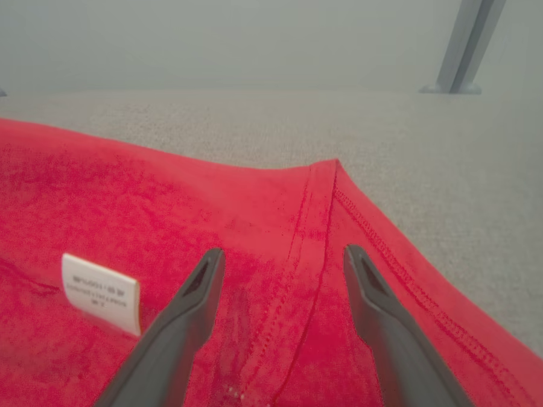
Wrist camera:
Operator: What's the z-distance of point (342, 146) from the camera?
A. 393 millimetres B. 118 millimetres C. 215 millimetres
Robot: C. 215 millimetres
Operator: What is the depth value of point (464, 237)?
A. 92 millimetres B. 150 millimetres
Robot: B. 150 millimetres
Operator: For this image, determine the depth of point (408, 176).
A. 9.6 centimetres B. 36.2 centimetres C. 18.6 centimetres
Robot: C. 18.6 centimetres
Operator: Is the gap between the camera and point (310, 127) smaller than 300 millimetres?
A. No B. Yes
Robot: B. Yes
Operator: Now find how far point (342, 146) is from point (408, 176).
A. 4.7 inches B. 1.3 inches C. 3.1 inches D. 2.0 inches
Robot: D. 2.0 inches
